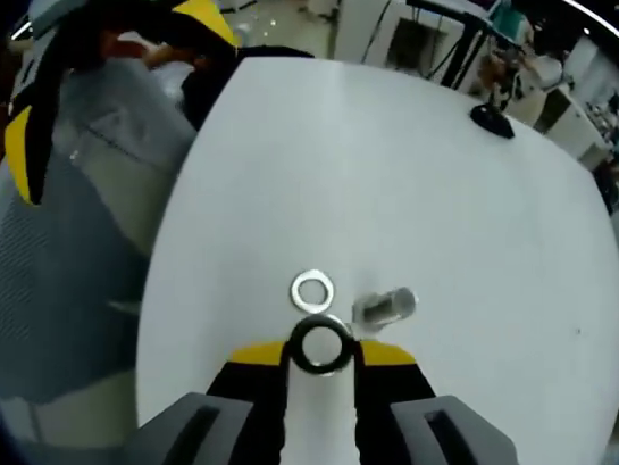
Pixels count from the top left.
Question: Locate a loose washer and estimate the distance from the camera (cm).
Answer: (310,293), 19.2 cm

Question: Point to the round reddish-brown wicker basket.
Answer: I don't see any round reddish-brown wicker basket in this image.

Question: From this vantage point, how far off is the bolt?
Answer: 13.7 cm.

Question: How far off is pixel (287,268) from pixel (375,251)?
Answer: 7.9 cm

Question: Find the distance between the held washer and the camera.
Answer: 17.5 cm, roughly.

